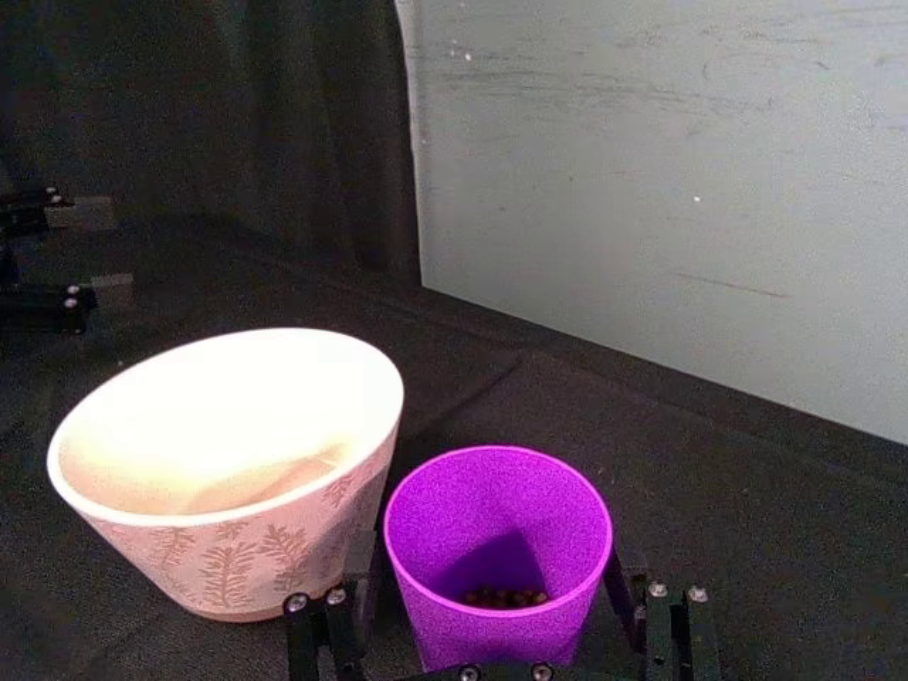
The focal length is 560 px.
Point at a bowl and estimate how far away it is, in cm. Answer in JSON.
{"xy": [227, 568], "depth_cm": 18.6}
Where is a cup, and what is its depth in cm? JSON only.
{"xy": [497, 548], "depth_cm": 16.9}
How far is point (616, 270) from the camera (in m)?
0.701
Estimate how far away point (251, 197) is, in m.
0.804
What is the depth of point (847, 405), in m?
0.588
